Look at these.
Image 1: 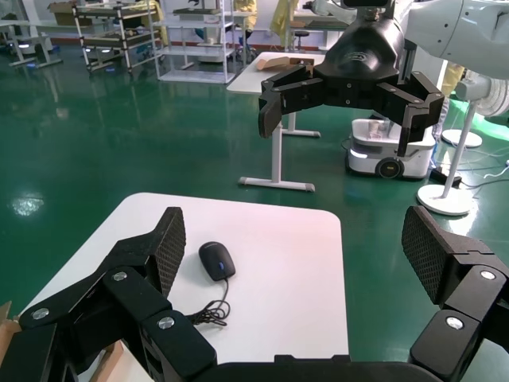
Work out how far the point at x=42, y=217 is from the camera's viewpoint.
2.49m
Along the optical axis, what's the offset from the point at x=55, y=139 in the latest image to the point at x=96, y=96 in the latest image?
1.07m
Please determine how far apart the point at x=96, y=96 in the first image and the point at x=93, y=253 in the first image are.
4.38m
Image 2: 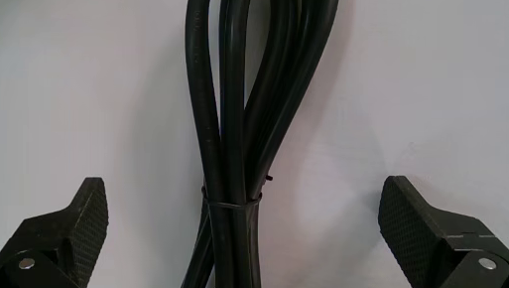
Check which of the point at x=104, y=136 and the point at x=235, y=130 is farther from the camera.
the point at x=104, y=136
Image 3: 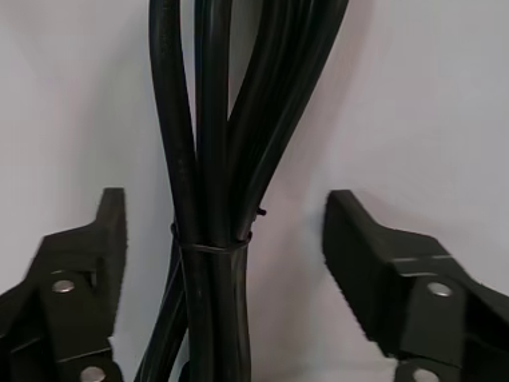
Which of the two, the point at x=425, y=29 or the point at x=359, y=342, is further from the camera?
the point at x=359, y=342
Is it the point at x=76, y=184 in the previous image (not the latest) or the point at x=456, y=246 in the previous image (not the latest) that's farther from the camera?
the point at x=76, y=184 in the previous image (not the latest)
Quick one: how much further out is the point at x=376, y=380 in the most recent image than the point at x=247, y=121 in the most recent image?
0.03m
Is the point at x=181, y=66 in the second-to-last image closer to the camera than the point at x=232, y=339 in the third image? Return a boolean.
false
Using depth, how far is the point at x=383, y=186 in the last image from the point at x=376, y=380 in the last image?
0.06m
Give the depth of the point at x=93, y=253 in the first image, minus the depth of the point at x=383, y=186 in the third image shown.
0.64m
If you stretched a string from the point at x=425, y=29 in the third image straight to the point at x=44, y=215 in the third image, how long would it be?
0.15m
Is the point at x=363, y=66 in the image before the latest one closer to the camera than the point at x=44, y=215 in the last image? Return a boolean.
true
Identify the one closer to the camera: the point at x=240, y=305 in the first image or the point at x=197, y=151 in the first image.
the point at x=240, y=305 in the first image
